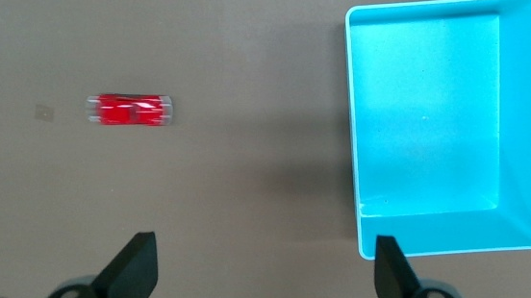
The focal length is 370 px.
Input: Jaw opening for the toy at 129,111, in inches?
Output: Around 1.8 in.
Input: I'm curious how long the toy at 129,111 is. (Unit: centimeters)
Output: Around 13.0 cm.
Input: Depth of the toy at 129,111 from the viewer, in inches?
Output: Around 21.7 in.
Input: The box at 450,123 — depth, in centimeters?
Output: Around 54.9 cm.
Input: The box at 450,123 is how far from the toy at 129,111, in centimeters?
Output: Around 47.7 cm.
